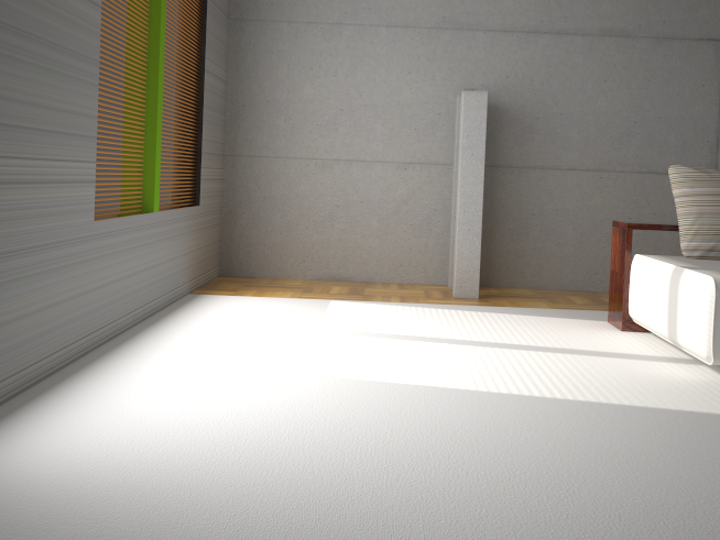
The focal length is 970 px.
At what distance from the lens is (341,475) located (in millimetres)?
3124

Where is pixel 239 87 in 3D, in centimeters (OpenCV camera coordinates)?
(-108, -164, 869)

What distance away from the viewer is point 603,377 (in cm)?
484

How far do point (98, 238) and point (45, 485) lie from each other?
2.27 metres

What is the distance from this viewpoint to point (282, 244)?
8813 mm

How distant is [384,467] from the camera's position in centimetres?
322

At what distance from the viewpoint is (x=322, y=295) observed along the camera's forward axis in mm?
7715

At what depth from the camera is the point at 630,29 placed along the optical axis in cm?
855

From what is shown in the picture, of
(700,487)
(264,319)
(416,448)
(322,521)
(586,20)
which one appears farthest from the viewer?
(586,20)

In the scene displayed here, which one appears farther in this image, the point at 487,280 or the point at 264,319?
the point at 487,280

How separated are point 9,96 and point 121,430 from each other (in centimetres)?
134

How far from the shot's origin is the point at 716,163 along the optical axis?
28.4ft

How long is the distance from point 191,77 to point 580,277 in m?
3.87

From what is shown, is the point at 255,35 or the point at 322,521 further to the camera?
the point at 255,35

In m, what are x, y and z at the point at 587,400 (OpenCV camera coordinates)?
(1.00, 0.58, 4.31)

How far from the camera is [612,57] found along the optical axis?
8.58m

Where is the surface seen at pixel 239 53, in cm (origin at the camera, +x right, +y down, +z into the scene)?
(-108, -195, 866)

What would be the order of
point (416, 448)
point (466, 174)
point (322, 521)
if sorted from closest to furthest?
point (322, 521), point (416, 448), point (466, 174)

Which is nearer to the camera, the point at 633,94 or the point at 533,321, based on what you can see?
the point at 533,321

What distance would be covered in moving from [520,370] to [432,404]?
3.15ft

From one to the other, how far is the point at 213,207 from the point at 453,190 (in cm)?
207

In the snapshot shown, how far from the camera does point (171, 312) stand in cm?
647

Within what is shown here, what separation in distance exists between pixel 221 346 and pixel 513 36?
15.2ft
